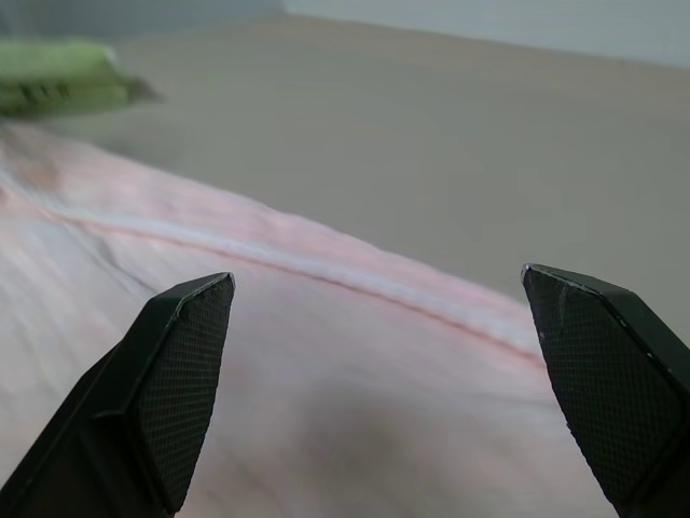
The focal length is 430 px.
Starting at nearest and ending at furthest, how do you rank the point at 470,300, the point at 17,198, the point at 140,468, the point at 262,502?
1. the point at 140,468
2. the point at 262,502
3. the point at 470,300
4. the point at 17,198

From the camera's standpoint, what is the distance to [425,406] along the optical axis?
0.502ft

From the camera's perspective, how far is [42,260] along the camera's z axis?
0.224 metres

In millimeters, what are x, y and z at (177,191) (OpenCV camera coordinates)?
(-102, -42, 270)

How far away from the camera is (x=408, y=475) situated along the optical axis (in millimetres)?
134

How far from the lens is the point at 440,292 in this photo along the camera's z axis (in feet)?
0.656

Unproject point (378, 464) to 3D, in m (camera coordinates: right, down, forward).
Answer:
(0.013, 0.067, 0.137)

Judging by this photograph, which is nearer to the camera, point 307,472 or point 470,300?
point 307,472

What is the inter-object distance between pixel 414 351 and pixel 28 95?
445mm

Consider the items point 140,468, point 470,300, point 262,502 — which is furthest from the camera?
point 470,300

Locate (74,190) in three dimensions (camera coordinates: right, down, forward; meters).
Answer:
(-0.171, -0.044, 0.275)

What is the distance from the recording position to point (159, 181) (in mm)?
280

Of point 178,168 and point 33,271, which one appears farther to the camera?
point 178,168

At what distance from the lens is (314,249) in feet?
0.741

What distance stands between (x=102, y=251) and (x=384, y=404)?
0.559ft

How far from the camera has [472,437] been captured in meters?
0.143

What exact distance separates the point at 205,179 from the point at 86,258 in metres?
0.101

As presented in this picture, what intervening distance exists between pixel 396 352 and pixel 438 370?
1.8 centimetres

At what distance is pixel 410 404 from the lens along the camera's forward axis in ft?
0.506

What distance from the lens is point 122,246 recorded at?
23.2 centimetres

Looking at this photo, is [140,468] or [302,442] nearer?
[140,468]

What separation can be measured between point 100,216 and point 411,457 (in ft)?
0.720

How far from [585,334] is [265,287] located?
15.2cm
